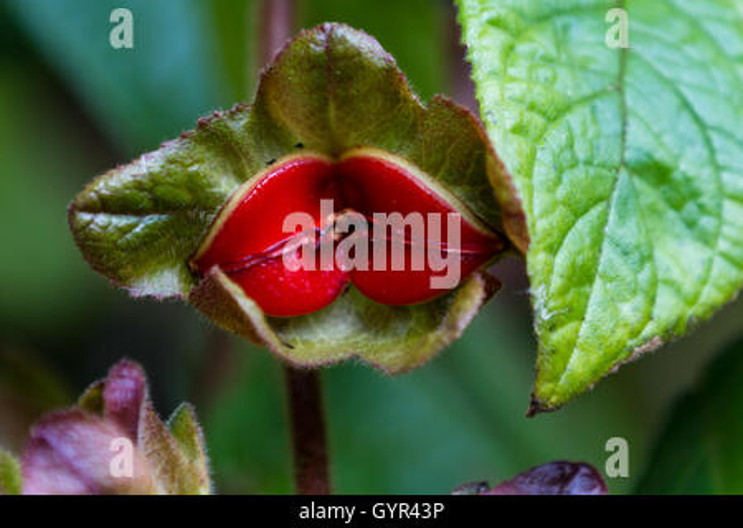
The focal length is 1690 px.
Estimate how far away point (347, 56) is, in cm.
11.7
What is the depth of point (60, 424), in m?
0.121
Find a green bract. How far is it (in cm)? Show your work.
Position in the image: (274, 127)
Edge pixels: (76, 236), (496, 164)
Apparent size = sqrt((496 - 76)^2 + (236 - 164)^2) = 426 px
Real size: about 3.0 cm
Depth = focal length * real size / apparent size = 1690 * 3.0 / 426 = 11.9 cm
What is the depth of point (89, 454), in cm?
11.9
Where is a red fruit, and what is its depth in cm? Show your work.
Position in the image: (357, 195)
Edge pixels: (202, 245), (499, 238)
Apparent size = sqrt((499 - 202)^2 + (245 - 238)^2) = 297 px
Real size: about 2.1 cm
Depth = focal length * real size / apparent size = 1690 * 2.1 / 297 = 11.9 cm
